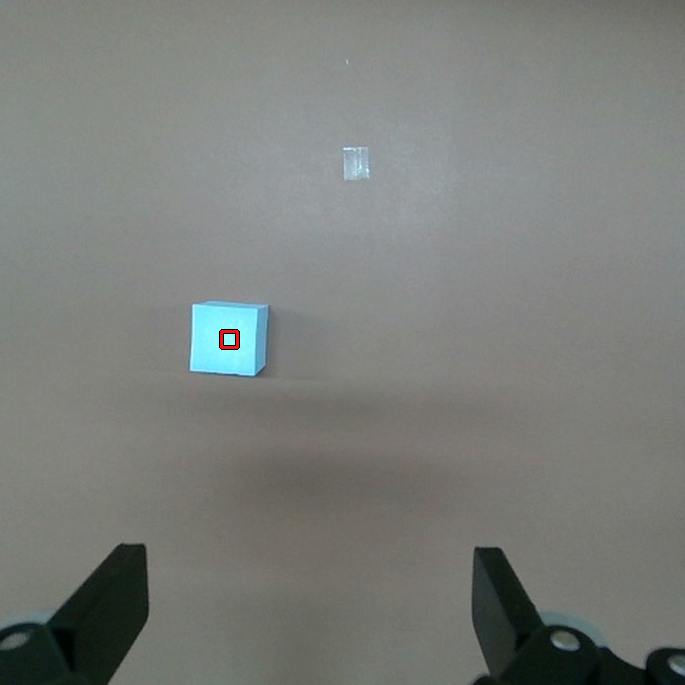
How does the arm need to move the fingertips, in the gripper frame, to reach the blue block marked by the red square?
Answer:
9.6 centimeters left, then 4.2 centimeters up, then 33.7 centimeters forward.
